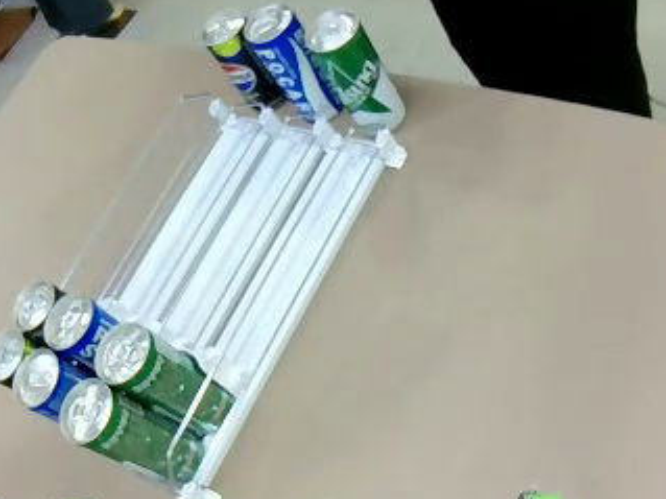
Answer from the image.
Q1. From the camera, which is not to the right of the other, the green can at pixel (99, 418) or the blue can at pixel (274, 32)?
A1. the green can

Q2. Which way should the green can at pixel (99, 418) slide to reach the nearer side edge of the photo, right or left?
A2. left

